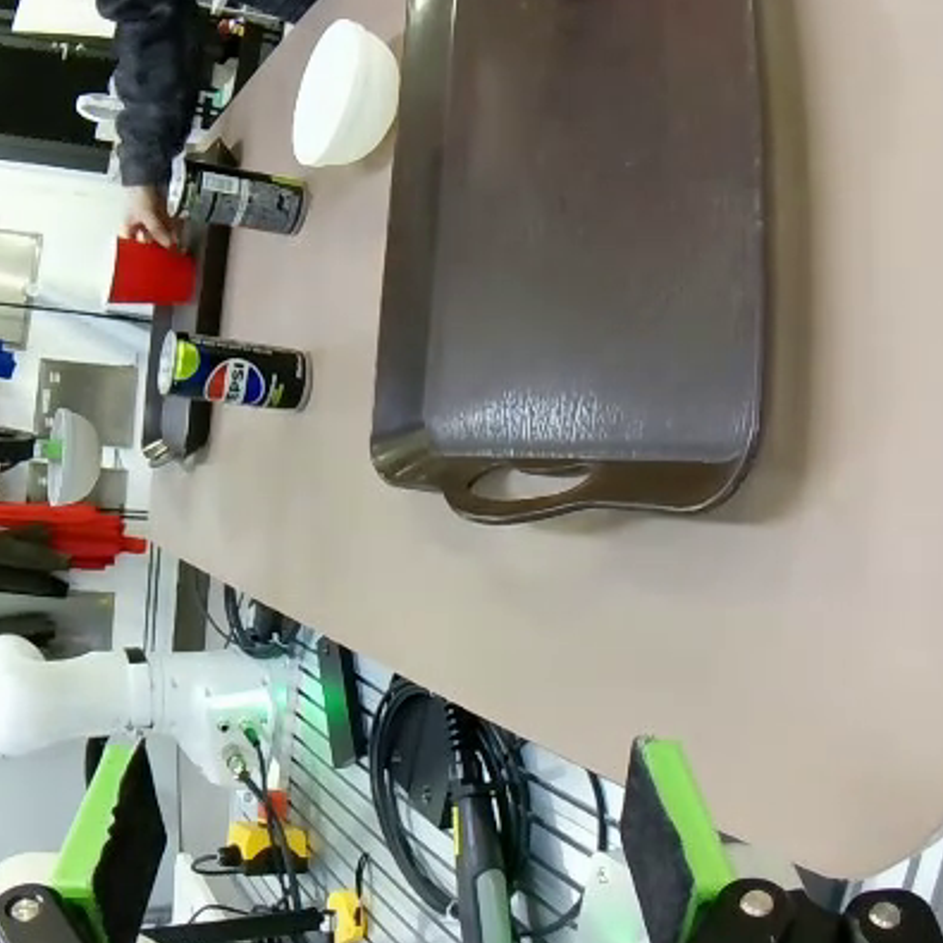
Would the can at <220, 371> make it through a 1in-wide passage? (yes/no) no
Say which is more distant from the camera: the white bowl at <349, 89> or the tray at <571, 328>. the white bowl
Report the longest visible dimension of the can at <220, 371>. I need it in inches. about 4.7in
